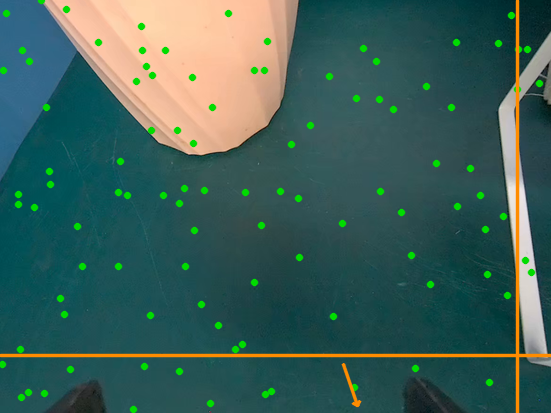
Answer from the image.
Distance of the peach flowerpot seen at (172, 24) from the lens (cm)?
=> about 16.0 centimeters
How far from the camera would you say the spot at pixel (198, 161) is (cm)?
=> about 28.2 centimeters
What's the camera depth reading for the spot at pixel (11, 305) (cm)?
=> about 24.2 centimeters
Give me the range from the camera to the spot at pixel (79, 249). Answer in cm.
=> about 25.7 centimeters
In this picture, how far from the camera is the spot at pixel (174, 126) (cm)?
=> about 23.6 centimeters
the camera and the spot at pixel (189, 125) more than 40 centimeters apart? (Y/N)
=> N
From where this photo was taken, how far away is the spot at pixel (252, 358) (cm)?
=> about 21.8 centimeters
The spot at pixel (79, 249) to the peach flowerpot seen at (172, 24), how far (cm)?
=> about 19.3 centimeters
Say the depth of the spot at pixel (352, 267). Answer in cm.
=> about 23.8 centimeters
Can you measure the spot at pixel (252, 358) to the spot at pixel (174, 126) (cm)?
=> about 16.7 centimeters
